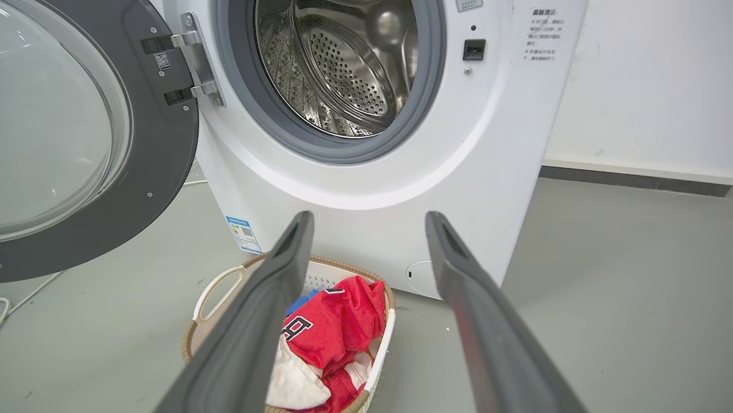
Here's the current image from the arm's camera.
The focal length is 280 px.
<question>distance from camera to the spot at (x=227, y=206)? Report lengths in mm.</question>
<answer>Roughly 633 mm from the viewpoint.</answer>
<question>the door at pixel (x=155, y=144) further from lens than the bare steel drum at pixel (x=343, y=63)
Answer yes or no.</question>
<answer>no</answer>
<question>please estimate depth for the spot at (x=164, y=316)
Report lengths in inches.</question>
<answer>Close to 25 in.</answer>
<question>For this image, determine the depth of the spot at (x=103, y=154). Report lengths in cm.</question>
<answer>About 38 cm.</answer>
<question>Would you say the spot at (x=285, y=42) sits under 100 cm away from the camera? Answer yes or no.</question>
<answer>yes</answer>
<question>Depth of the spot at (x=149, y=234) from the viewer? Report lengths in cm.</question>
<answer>About 87 cm from the camera.</answer>
